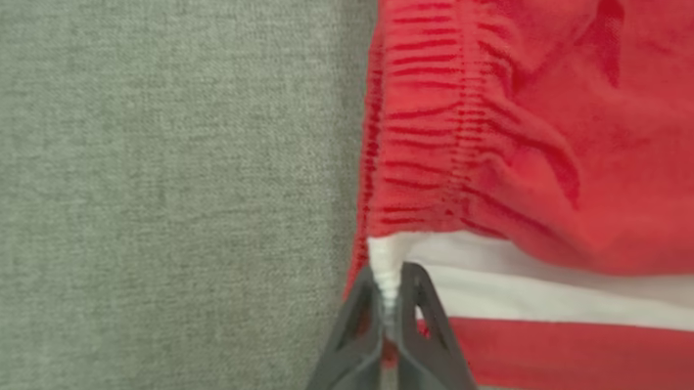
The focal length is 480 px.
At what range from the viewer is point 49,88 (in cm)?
11.9

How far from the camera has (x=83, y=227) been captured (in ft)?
0.355

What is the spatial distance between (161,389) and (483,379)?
69 mm

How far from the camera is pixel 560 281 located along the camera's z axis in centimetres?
10.7

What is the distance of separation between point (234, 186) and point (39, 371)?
56 mm

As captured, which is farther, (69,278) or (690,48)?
(690,48)

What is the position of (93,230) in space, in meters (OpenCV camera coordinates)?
(-0.056, 0.008, 0.108)

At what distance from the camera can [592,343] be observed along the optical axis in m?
0.106

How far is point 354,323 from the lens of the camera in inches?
3.23

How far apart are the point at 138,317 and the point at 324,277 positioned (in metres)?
0.040

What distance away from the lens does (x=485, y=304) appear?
4.09 inches

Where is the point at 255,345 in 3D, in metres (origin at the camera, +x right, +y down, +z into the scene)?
(-0.020, 0.033, 0.103)

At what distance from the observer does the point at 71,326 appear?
0.335 feet

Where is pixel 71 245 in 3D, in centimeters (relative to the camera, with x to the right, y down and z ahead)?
(-6.0, 1.1, 10.7)

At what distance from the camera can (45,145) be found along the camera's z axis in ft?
0.373

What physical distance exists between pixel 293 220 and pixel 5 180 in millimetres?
64

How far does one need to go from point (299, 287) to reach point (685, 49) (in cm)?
12.7

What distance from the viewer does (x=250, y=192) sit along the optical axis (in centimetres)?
11.3

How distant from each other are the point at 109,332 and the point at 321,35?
0.287 feet

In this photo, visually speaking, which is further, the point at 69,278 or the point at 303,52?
the point at 303,52
